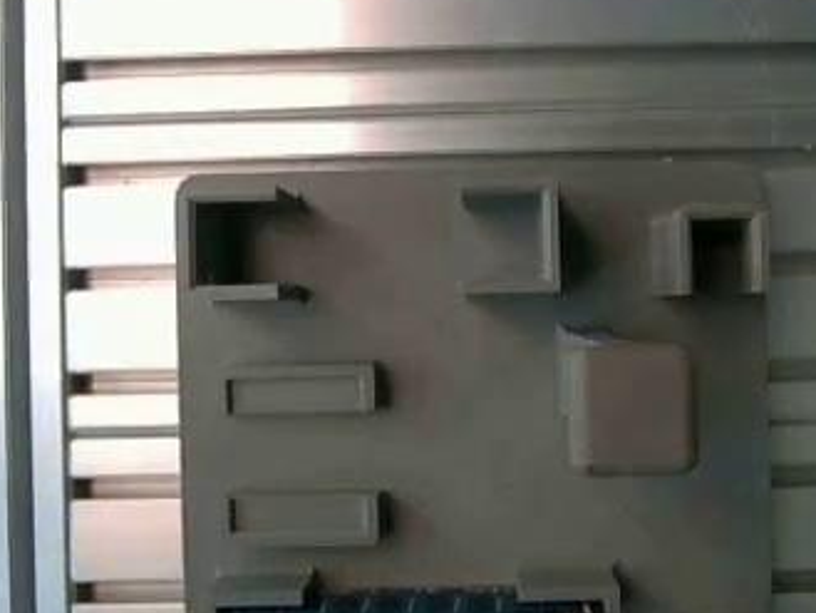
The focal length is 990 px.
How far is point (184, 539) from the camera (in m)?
0.365
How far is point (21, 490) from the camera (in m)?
0.377
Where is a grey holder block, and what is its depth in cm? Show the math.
Pixel: (708, 249)
Opposite edges: (651, 250), (767, 250)
Size in the image = 767 - 651 = 116 px
Real size: about 4.1 cm
Depth = focal length * real size / size in the image = 990 * 4.1 / 116 = 35.0 cm
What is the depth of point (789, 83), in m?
0.368
